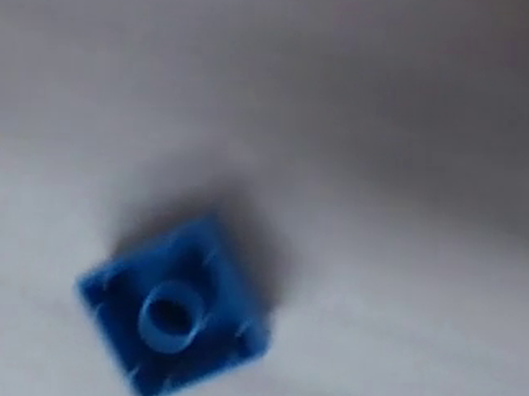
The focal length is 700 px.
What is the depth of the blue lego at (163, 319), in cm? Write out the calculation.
True size ≈ 3.3 cm
Edges: (110, 346), (245, 278)
Size in pixels = √((245 − 110)² + (346 − 278)²) = 151 px
Depth = focal length × true size / size in pixels = 700 × 3.3 / 151 = 15.3 cm
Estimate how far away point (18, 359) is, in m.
0.177
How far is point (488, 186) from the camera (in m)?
0.145
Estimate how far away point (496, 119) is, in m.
0.142
